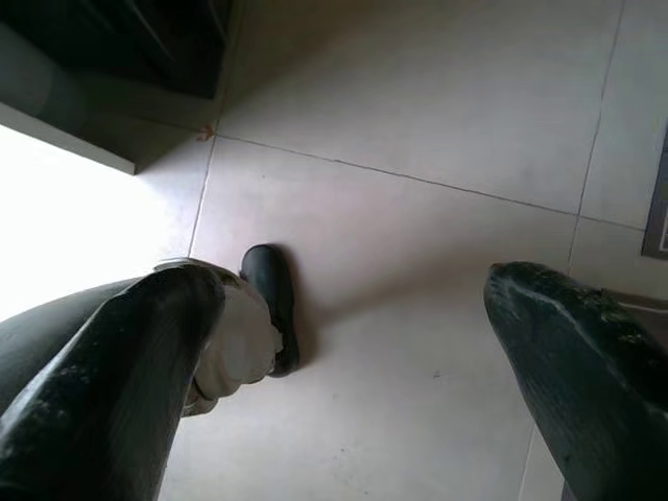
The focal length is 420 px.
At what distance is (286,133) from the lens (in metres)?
0.641

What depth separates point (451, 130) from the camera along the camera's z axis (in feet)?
2.093

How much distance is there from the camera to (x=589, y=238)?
64.1 cm

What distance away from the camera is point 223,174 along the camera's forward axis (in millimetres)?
644

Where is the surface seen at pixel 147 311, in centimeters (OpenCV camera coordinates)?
(-3.1, 1.1, 7.1)

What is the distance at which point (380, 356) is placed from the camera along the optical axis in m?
0.639

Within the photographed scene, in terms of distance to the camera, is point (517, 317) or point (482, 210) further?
point (482, 210)

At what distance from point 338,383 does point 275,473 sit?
0.173 meters

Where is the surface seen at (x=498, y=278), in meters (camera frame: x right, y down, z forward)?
(0.036, 0.007, 0.093)

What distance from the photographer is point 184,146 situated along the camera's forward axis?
0.643 metres

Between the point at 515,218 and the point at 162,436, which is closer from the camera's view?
the point at 162,436

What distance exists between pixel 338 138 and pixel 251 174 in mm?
144

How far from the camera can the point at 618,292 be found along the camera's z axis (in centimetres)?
64.4

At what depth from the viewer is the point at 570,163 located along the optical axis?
64.0 cm

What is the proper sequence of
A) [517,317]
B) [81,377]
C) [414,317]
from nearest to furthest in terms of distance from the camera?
[81,377] → [517,317] → [414,317]

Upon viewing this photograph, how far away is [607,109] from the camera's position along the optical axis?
63.8cm

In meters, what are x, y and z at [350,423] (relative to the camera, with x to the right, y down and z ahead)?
(0.024, 0.271, 0.644)

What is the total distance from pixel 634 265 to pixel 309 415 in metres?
0.544

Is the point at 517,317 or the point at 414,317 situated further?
the point at 414,317

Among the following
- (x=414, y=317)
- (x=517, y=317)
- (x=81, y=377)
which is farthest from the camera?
(x=414, y=317)

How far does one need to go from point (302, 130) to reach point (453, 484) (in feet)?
1.917

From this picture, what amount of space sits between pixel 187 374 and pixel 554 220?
2.187ft

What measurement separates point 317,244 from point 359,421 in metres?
0.276
